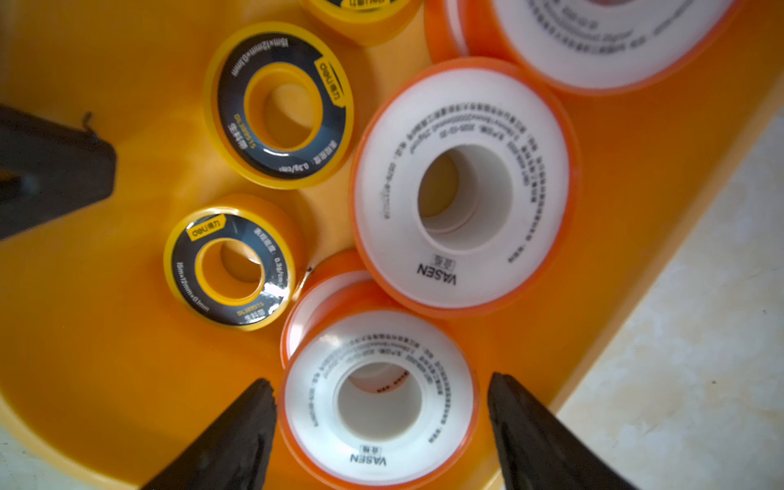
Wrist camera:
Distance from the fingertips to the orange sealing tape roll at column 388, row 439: 1.9 centimetres.
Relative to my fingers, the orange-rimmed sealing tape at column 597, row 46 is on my right.
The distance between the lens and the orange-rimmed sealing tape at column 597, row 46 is 7.6 centimetres.
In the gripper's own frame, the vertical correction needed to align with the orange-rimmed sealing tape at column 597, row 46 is 9.8 centimetres up.
